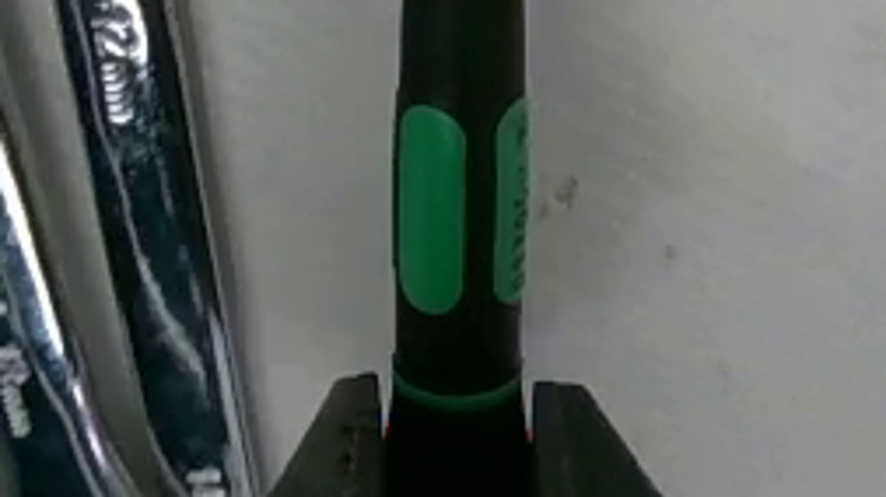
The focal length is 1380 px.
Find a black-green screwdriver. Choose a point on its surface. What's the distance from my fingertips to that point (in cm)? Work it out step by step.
Where the fingertips would meet: at (453, 415), depth ~ 14.9 cm
Black-green screwdriver: at (460, 155), depth ~ 12.0 cm
Forward = object depth - fingertip depth = 12.0 - 14.9 = -2.9 cm
Right of the fingertips ~ 0.1 cm
Down from the fingertips ~ -2.7 cm
Distance = sqrt(forward**2 + right**2 + down**2) = sqrt((-2.9)**2 + 0.1**2 + (-2.7)**2) = 4.0 cm
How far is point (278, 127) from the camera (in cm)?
14.3
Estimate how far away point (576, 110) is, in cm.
14.3
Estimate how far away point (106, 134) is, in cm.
13.8
